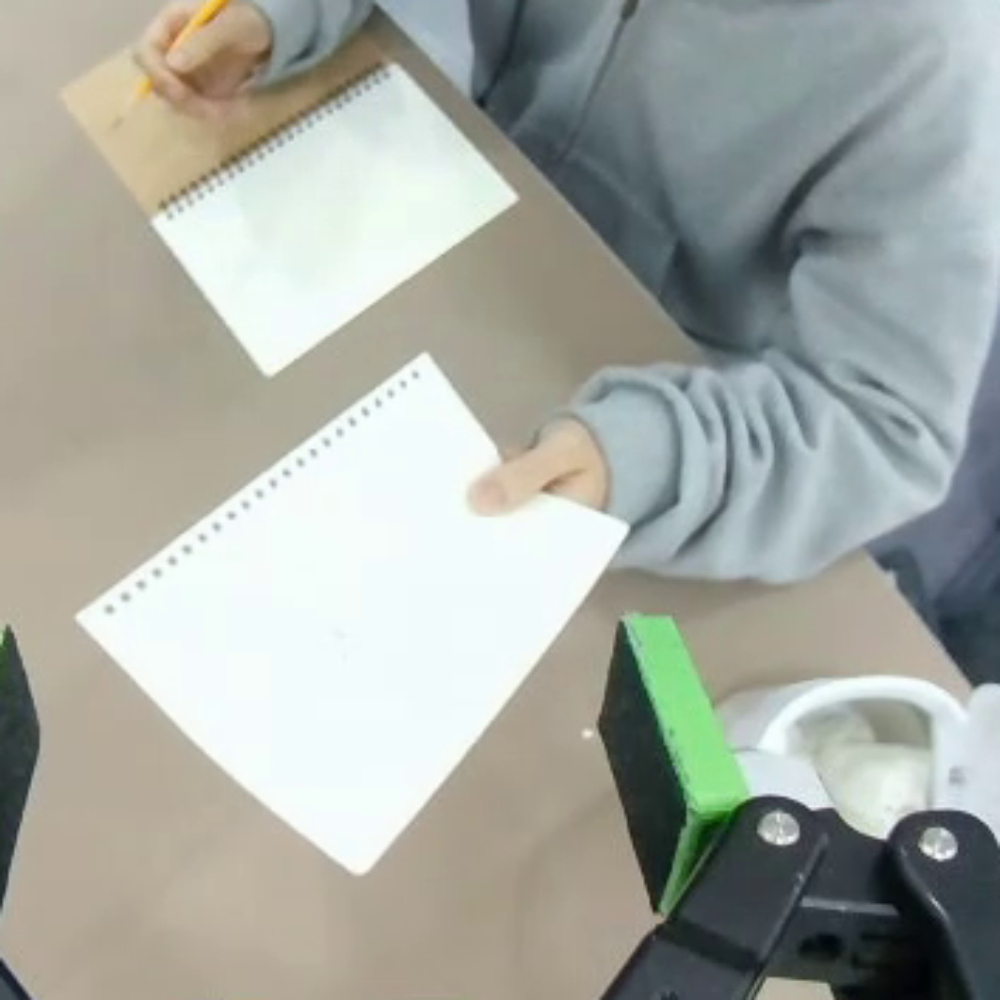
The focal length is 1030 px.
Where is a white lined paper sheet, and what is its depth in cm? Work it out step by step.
Position in the image: (365, 190)
Endpoints: (207, 298), (452, 126)
Apparent size = sqrt((452 - 207)**2 + (298 - 126)**2) = 299 px
Physical size ~ 20.7 cm
Distance from the camera = focal length * physical size / apparent size = 1030 * 20.7 / 299 = 71.3 cm
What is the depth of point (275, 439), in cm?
63.6
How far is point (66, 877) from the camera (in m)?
0.559
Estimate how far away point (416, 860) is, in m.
0.564
